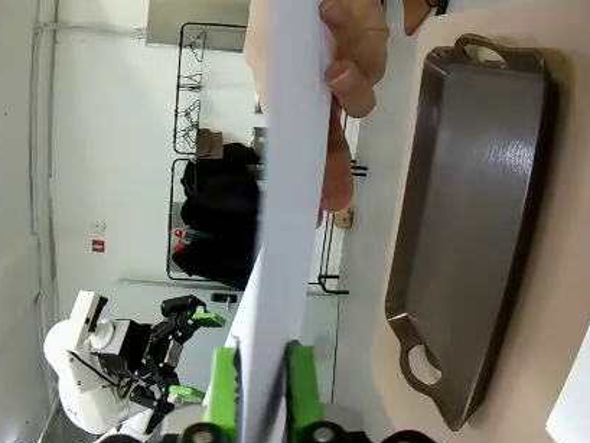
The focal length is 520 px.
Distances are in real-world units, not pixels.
Please compute the straight-line distance between the spot at pixel (577, 202) and the spot at pixel (144, 127). -> 4.04 metres.
For this image, is the spot at pixel (214, 38) less than 2.1 metres away from the camera? -> No.
The spot at pixel (482, 270): less than 0.2 metres from camera? -> No.
